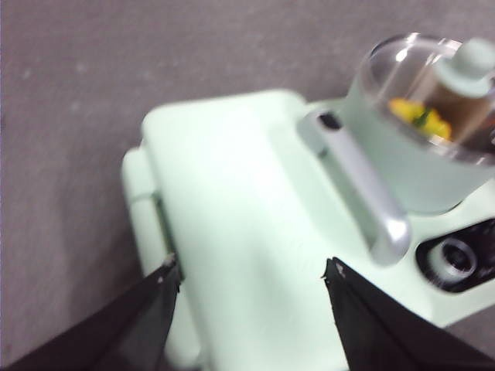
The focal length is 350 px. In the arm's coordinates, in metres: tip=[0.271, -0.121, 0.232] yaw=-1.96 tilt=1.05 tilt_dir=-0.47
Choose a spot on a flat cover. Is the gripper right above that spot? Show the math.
Flat cover: at (248, 201)
Spot straight below the gripper: (229, 357)
Gap right in the picture ≈ 0.010 m
Gap up in the picture ≈ 0.111 m
Picture right, in the arm's axes = (cos(yaw), sin(yaw)) = (cos(-1.96), sin(-1.96)) = (-0.379, -0.925)
Picture up, in the arm's axes = (-sin(yaw), cos(yaw)) = (0.925, -0.379)
Move = gap right * picture right + gap up * picture up = 0.010 * (-0.379, -0.925) + 0.111 * (0.925, -0.379) = (0.099, -0.051) m
New position = tip + move = (0.271, -0.121) + (0.099, -0.051) = (0.370, -0.172) m
Length of the move = sqrt(0.099^2 + (-0.051)^2) = 0.111 m
Lined up (within 0.02 m)? 0.111 >= 0.02, so no
